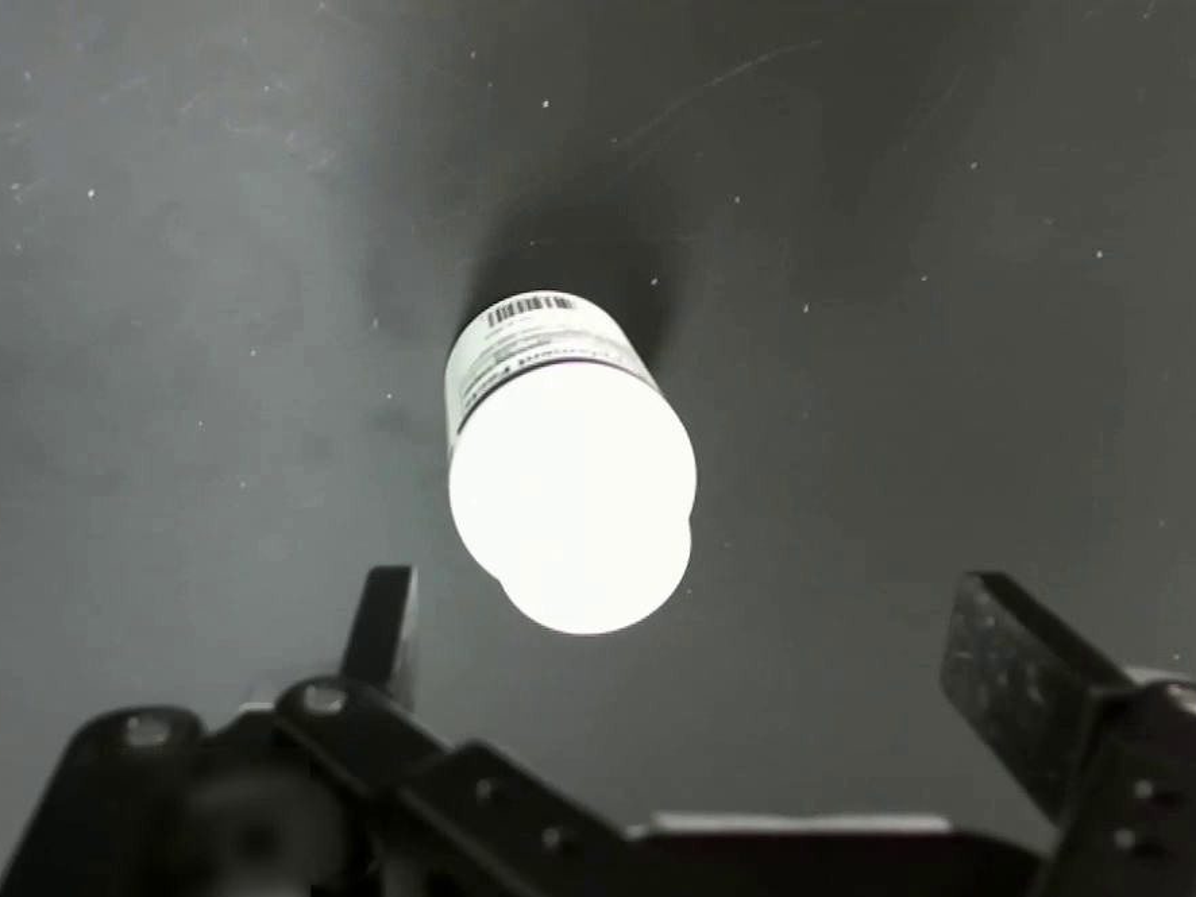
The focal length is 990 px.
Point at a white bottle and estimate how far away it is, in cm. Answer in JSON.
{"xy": [573, 460], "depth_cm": 20.7}
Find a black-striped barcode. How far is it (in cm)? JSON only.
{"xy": [519, 305], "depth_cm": 26.5}
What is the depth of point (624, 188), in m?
0.27
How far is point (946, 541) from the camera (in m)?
0.33
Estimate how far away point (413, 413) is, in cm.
29.2
